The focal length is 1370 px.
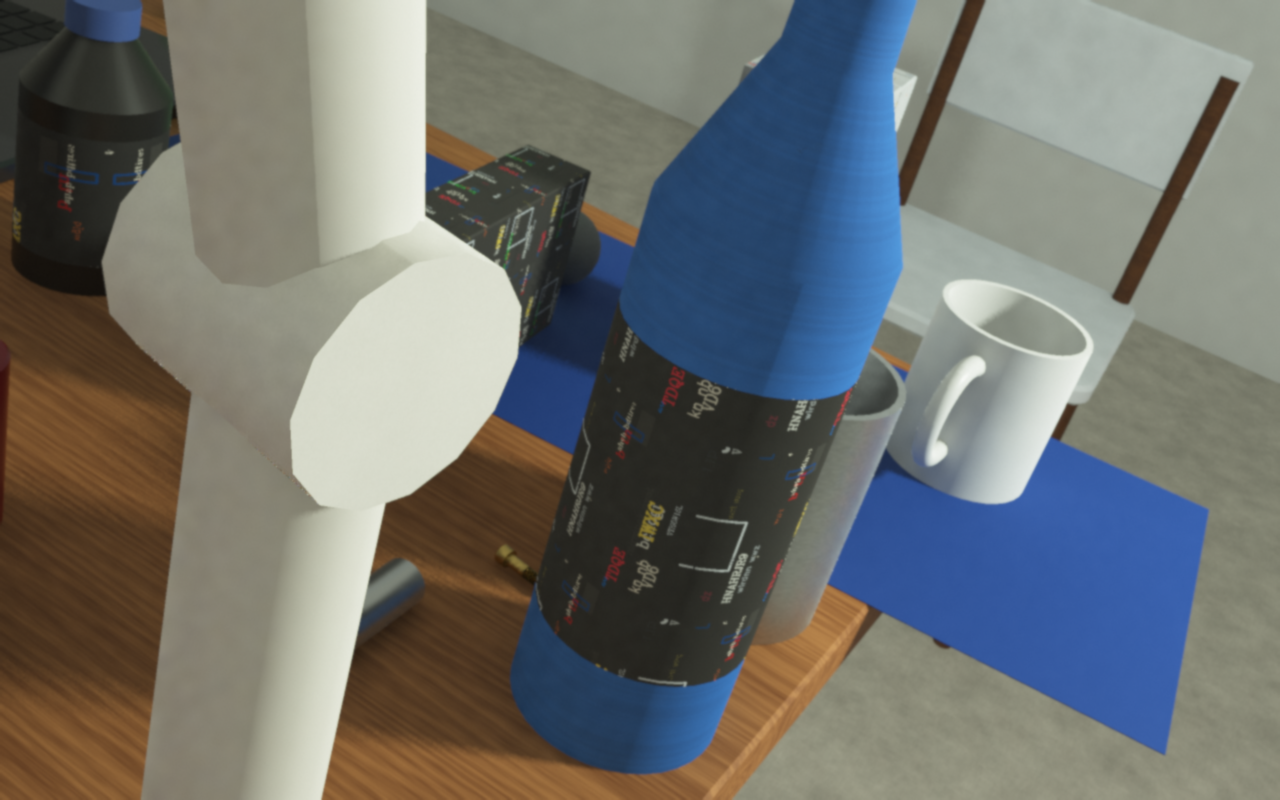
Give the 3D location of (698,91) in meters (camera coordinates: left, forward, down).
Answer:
(-0.159, 3.732, -0.837)

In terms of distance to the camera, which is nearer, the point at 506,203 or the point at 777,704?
the point at 777,704

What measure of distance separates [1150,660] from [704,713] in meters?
0.24

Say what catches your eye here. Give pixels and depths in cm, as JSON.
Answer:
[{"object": "bottle", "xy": [83, 143], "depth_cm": 57.9}, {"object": "mug", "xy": [987, 389], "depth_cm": 64.5}]

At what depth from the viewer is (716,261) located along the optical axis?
0.37 metres

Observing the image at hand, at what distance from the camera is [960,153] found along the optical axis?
3461 mm

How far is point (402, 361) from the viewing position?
0.785 ft

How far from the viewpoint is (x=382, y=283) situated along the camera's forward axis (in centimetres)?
22.5

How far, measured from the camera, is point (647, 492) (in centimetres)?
40.5

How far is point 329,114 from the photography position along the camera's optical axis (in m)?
0.21

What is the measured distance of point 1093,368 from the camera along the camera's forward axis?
185.8 cm

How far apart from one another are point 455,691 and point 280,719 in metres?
0.18

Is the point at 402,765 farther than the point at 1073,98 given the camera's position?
No

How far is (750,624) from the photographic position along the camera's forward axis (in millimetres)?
442

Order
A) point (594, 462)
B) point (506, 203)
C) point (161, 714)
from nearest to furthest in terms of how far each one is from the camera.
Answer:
point (161, 714), point (594, 462), point (506, 203)

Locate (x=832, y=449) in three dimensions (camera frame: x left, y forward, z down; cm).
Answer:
(-6.8, 48.7, 1.8)

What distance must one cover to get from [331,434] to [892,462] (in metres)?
0.48

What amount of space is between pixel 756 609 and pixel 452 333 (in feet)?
0.72
